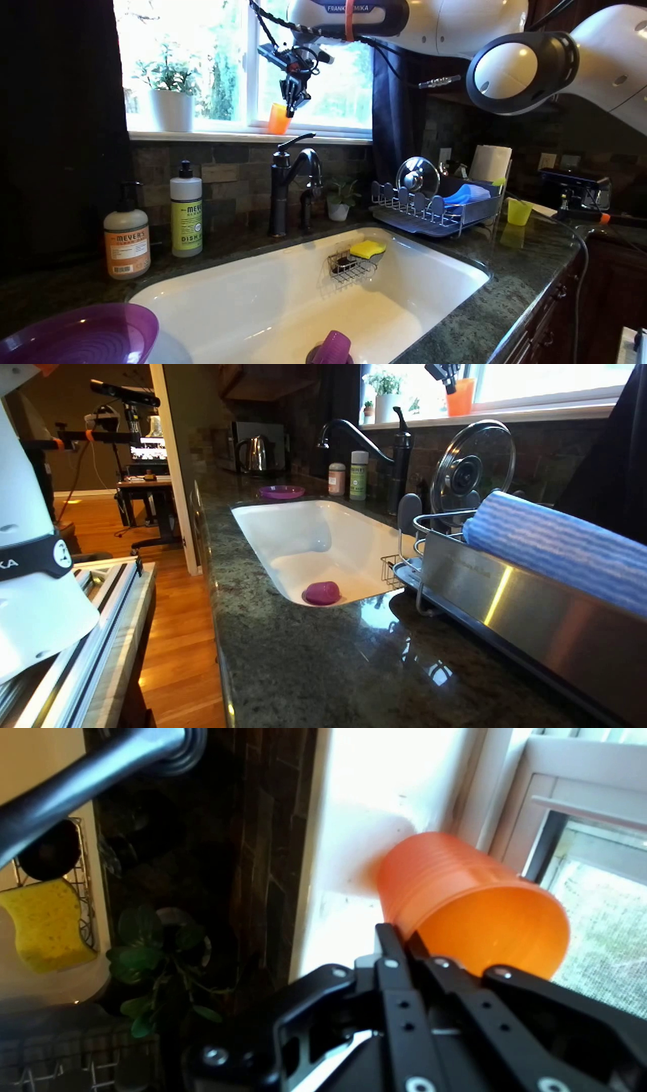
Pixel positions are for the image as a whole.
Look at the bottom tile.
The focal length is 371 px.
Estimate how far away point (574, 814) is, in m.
0.18
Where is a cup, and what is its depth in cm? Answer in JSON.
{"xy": [429, 861], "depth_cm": 17.6}
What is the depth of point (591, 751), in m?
0.17
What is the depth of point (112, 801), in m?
0.39
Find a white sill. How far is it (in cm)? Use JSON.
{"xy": [348, 915], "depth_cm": 23.1}
